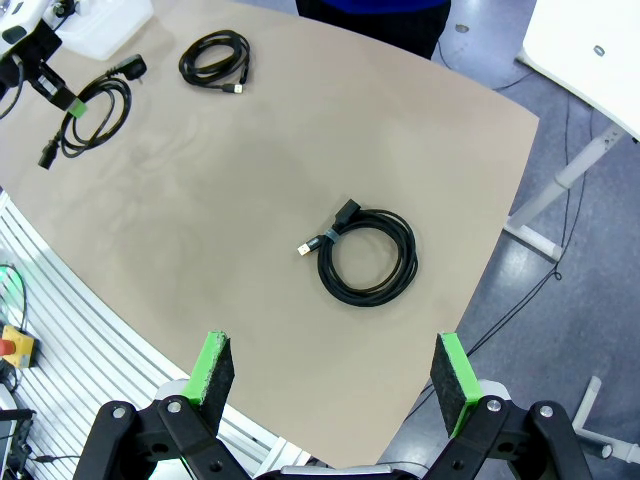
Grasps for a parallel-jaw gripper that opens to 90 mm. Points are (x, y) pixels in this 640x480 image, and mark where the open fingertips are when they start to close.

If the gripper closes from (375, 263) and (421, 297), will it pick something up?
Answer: Yes

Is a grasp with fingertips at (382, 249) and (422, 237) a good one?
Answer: Yes

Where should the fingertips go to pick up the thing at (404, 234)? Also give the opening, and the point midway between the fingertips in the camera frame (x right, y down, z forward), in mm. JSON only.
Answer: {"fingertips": [[388, 260], [424, 265]], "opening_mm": 46, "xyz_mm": [105, 18, 443]}

